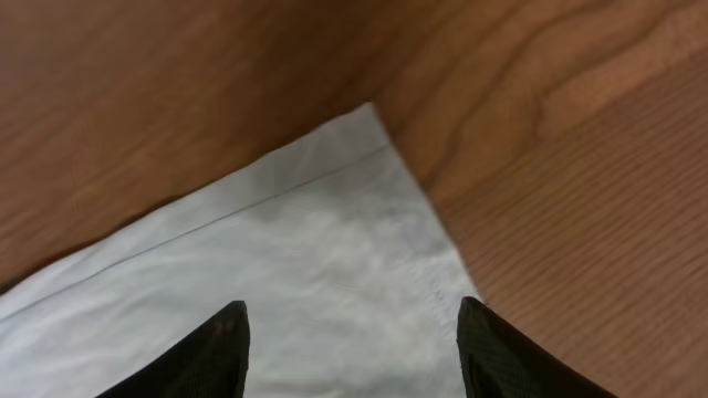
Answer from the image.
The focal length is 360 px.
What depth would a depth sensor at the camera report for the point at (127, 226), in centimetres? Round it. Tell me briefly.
Relative to the camera, the point at (127, 226) sits at a depth of 16 cm.
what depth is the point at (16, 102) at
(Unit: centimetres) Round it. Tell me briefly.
The range from the camera to the point at (16, 102) is 16 cm.
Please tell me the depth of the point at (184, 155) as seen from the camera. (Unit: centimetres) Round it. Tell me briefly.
The z-distance from the camera to the point at (184, 155) is 16 cm.
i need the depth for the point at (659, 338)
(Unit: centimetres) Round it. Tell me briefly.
The camera sees the point at (659, 338) at a depth of 16 cm.
